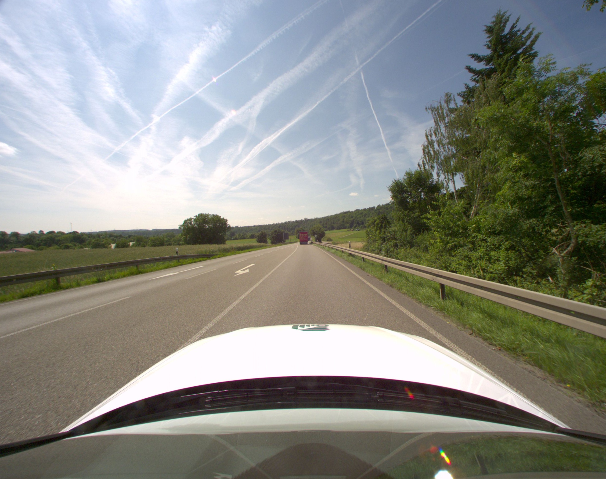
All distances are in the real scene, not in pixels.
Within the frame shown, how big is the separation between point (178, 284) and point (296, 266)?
606 centimetres

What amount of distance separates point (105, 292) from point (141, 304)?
3174 mm

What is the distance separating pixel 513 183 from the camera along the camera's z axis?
26.1 ft

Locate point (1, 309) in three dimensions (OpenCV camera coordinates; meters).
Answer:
(-8.24, 1.89, 6.11)

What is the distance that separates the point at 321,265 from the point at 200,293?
7628mm

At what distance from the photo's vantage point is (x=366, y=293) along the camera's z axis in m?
6.26

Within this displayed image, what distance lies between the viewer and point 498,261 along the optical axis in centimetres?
850

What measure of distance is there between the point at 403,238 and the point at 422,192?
10962 millimetres

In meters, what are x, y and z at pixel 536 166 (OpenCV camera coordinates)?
(6.92, -2.13, 6.85)

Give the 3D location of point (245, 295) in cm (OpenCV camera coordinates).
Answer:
(-172, 158, 628)

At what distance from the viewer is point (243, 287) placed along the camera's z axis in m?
7.46

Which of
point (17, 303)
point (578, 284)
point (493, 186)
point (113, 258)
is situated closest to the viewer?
point (578, 284)

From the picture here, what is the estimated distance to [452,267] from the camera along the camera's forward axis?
35.3 ft

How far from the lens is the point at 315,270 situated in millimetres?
11221

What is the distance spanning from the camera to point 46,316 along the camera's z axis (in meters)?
5.13

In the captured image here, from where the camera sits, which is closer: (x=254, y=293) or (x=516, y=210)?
(x=254, y=293)

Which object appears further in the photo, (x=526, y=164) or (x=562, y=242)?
(x=526, y=164)

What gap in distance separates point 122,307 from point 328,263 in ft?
34.5

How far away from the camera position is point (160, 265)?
17703mm

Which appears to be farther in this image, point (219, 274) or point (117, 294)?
point (219, 274)

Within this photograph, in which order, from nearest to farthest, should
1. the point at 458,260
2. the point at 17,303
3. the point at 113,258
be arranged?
the point at 17,303
the point at 458,260
the point at 113,258

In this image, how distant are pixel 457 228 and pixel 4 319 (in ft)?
50.8

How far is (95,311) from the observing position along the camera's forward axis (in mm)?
5248
